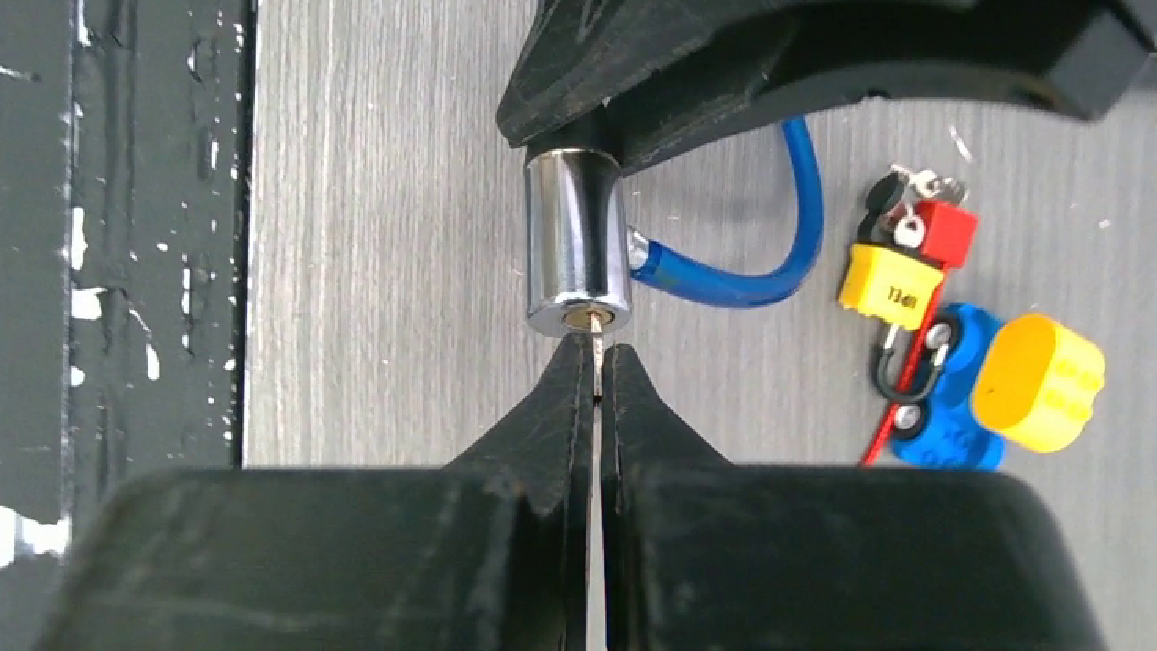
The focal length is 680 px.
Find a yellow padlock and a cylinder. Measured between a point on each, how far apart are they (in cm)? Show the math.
Yellow padlock: at (1043, 371), depth ≈ 32.6 cm
Cylinder: at (574, 202), depth ≈ 15.5 cm
Difference in the image plane ≈ 22.5 cm
Depth difference = 32.6 - 15.5 = 17.1 cm
Total distance = sqrt(difference in the image plane^2 + depth difference^2) = sqrt(22.5^2 + 17.1^2) = 28.3 cm
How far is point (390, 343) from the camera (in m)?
0.310
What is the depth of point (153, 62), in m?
0.278
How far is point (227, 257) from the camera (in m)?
0.289
